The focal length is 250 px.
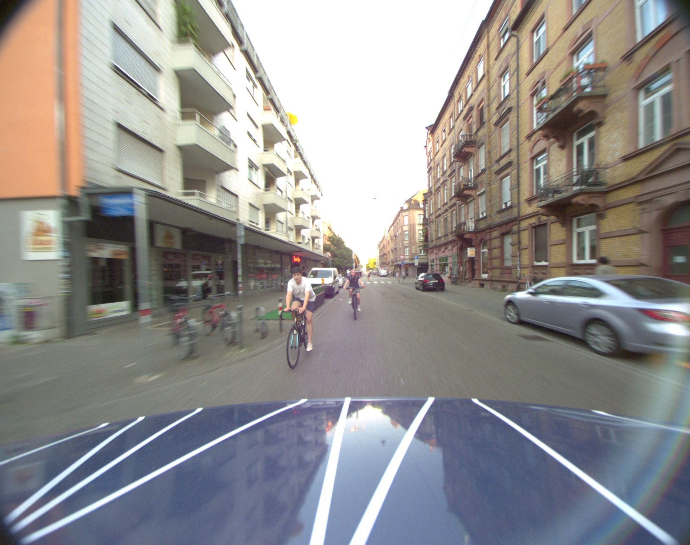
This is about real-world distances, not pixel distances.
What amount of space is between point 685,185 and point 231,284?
689 inches

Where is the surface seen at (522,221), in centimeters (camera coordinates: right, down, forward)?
(1001, -288, 1377)

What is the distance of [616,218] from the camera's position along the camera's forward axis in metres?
8.74

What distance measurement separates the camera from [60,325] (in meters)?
6.06

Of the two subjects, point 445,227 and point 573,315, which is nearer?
point 573,315

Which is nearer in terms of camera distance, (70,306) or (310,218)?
(70,306)

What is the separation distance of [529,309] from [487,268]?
14.5 m

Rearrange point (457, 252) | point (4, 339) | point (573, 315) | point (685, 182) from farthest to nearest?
point (457, 252) → point (685, 182) → point (4, 339) → point (573, 315)

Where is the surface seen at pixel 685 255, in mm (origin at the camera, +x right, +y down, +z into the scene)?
(10706, -548, 7618)

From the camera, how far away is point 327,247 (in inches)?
2681

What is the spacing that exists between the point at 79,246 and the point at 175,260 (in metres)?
7.44

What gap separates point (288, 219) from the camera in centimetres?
2287

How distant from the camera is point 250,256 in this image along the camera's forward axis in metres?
16.0

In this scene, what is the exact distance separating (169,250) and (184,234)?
0.99 m

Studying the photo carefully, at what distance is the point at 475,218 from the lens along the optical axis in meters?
19.7

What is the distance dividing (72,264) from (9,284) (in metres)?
1.57

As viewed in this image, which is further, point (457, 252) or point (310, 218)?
point (310, 218)

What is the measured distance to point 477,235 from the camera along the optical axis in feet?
63.2

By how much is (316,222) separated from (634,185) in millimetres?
30828

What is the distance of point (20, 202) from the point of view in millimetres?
6085

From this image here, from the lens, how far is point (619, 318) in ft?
13.6

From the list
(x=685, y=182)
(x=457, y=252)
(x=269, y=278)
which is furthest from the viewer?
(x=457, y=252)

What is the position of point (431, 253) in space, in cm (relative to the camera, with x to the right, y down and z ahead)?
(1145, -247, 3228)
